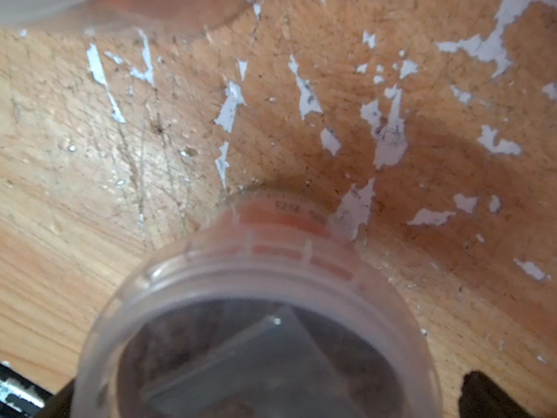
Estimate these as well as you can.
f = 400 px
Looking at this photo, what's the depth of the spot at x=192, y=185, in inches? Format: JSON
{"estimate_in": 5.1}
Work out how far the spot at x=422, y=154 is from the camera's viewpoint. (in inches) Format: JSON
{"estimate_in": 4.8}
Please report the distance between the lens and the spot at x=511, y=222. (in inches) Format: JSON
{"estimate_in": 5.0}
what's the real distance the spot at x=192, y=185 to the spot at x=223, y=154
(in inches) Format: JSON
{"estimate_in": 0.6}
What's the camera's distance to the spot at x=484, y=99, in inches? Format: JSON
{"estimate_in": 4.6}
